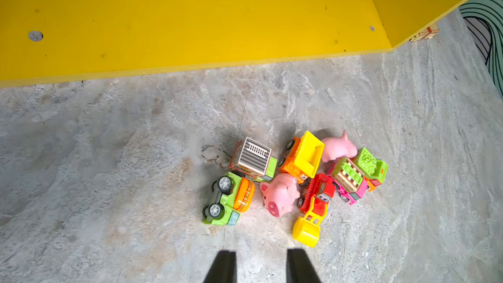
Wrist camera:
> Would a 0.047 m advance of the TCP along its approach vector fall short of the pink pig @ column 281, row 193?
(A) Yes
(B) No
(A)
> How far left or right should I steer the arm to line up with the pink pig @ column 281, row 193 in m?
0.019 m right.
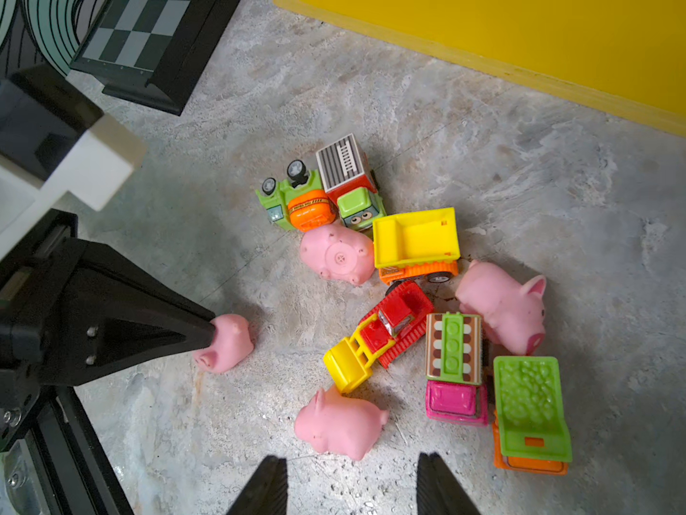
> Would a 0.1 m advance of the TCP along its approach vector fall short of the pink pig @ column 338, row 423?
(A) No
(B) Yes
(A)
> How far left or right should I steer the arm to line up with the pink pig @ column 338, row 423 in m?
0.004 m left.
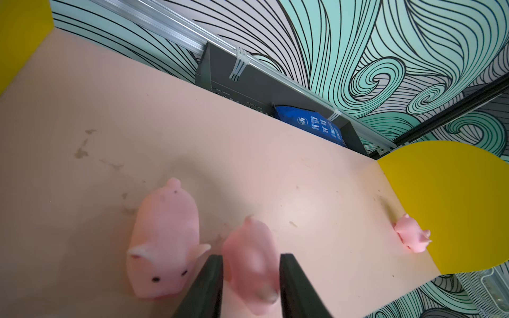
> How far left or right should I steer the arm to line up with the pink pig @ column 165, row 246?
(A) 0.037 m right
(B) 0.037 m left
(B)
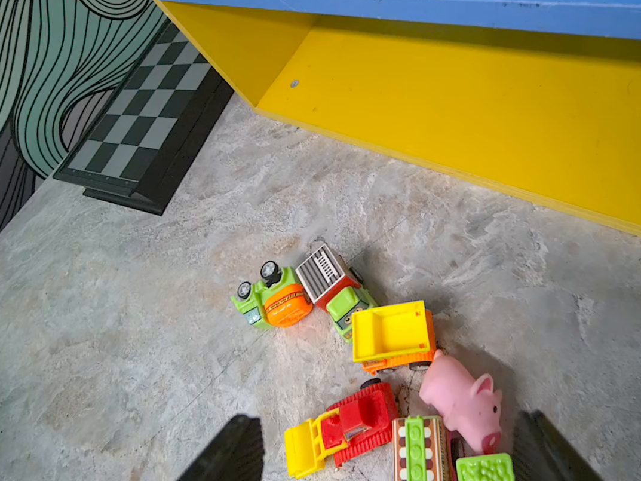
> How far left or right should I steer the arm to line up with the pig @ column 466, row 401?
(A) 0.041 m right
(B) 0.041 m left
(A)
